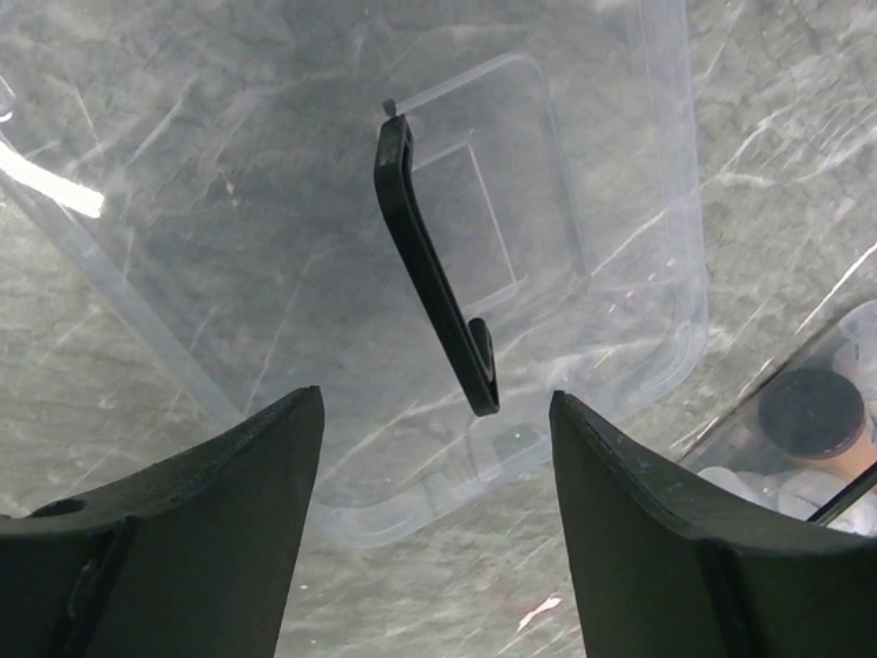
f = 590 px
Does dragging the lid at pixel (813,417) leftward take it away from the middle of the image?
no
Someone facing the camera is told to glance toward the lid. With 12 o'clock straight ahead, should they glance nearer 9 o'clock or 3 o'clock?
9 o'clock
